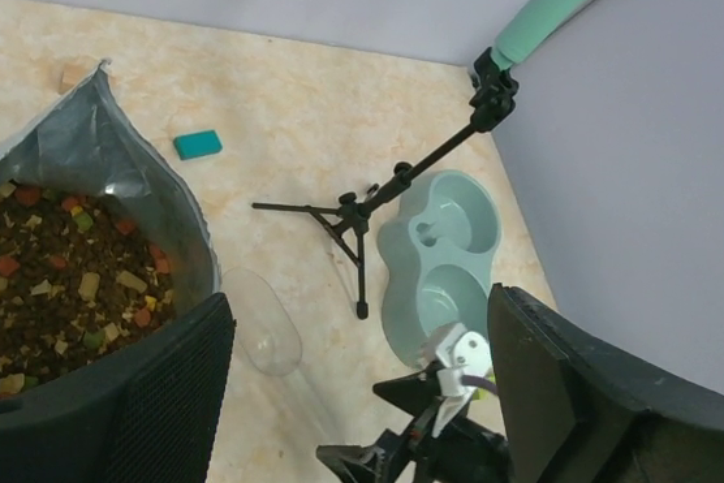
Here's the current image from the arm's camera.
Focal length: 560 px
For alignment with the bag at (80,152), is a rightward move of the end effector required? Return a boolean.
False
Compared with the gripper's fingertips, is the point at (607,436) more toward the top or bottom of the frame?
Bottom
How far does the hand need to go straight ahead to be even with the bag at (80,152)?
0.17 meters
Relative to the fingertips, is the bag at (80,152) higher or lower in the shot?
Higher
